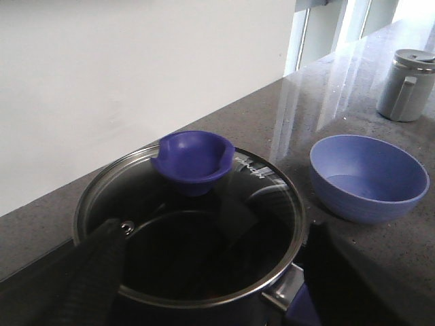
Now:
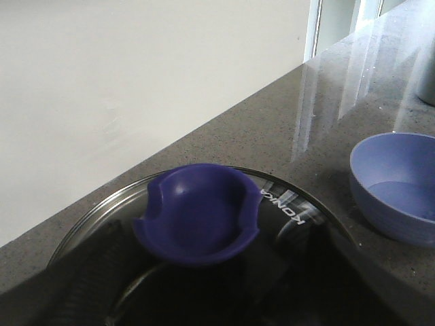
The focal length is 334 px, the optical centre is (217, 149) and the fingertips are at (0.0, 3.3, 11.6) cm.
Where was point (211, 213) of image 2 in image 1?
[202, 159]
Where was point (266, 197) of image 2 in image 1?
[244, 166]
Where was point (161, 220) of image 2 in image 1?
[168, 161]
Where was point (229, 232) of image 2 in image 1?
[212, 170]
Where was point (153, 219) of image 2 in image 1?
[163, 160]
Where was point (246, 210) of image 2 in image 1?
[224, 158]
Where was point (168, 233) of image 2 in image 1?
[173, 167]
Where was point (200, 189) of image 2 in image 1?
[195, 146]
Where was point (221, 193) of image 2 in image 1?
[208, 148]
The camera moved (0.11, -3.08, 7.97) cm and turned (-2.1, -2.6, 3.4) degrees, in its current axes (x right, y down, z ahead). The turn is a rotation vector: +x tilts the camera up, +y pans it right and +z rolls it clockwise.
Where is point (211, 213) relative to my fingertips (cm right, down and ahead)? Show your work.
Match in image 1: (202, 159)
Lens distortion: small
With the camera's turn undone = (202, 159) rotated by (2.1, 2.6, -3.4) degrees = (217, 147)
Parallax in y = 147 - 213 = -66 px
Pixels from centre = 147 - 149 = -2 px
Depth = (focal length · move down - pixels from centre · move ahead) / parallax = (334 · (-3.08) - (-2) · 7.97) / (-66) = (-1028.72 - (-15.94)) / (-66) = -1012.78 / (-66) = 15.3 cm
Right of the camera = (x - centre x) · depth / focal length = (211 - 217) · 15.3 / 334 = -0.3 cm
Down from the camera = (y - centre y) · depth / focal length = (213 - 149) · 15.3 / 334 = 2.9 cm
From the fingertips = (right, down, depth) - fingertips = (-0.3, 2.9, 15.3) - (0.0, 3.3, 11.6) = (-0.3, -0.4, 3.7) cm
Is that point where the fingertips would close? no
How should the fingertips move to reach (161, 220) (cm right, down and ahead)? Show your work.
Match in image 1: (168, 161)
Lens distortion: small
With the camera's turn undone = (168, 161) rotated by (2.1, 2.6, -3.4) degrees = (184, 151)
Parallax in y = 151 - 220 = -69 px
Pixels from centre = 151 - 149 = 2 px
Depth = (focal length · move down - pixels from centre · move ahead) / parallax = (334 · (-3.08) - 2 · 7.97) / (-69) = (-1028.72 - 15.94) / (-69) = -1044.66 / (-69) = 15.1 cm
Right of the camera = (x - centre x) · depth / focal length = (161 - 217) · 15.1 / 334 = -2.5 cm
Down from the camera = (y - centre y) · depth / focal length = (220 - 149) · 15.1 / 334 = 3.2 cm
From the fingertips = (right, down, depth) - fingertips = (-2.5, 3.2, 15.1) - (0.0, 3.3, 11.6) = (-2.5, -0.1, 3.5) cm
Is that point where the fingertips would close? no
